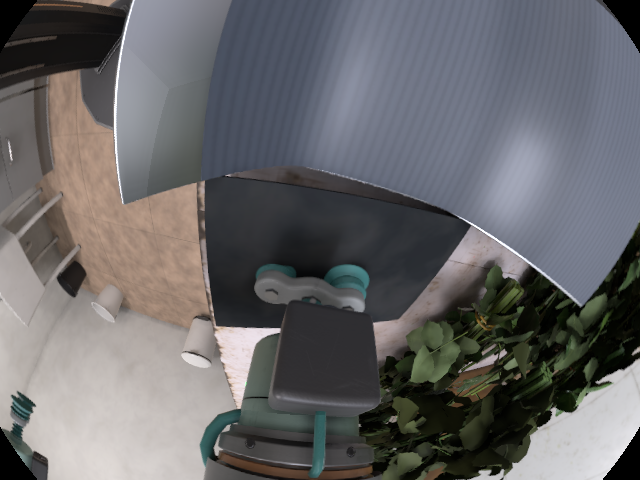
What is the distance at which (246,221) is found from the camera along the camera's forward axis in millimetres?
111

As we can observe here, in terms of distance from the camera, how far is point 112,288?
1349 millimetres

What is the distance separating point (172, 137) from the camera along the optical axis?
0.06 meters

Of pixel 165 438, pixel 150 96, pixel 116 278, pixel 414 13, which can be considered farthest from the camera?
pixel 116 278

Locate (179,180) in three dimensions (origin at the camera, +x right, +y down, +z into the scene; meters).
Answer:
(-0.056, -0.024, 0.075)

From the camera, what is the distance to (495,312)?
0.582 ft

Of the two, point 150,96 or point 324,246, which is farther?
point 324,246

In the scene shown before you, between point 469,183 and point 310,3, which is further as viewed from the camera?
point 469,183

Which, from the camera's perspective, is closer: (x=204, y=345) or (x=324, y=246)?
(x=324, y=246)

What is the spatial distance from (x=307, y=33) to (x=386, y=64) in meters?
0.05

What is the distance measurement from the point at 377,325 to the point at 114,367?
2250mm

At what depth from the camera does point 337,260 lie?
0.474 ft

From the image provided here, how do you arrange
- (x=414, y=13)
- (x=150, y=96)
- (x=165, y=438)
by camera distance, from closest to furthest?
(x=150, y=96)
(x=414, y=13)
(x=165, y=438)

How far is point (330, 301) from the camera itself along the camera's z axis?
131 mm

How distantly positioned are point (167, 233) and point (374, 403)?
1372 millimetres

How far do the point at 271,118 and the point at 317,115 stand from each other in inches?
1.11

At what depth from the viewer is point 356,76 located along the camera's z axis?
96 mm

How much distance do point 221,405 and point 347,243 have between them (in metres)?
1.90

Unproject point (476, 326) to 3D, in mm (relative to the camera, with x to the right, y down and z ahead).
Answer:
(174, 96, 193)

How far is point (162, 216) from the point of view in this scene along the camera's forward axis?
1016 mm

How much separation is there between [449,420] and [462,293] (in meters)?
0.15

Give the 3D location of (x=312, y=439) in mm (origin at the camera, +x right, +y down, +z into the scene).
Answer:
(-2, 63, 51)

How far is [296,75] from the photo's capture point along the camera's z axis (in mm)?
86
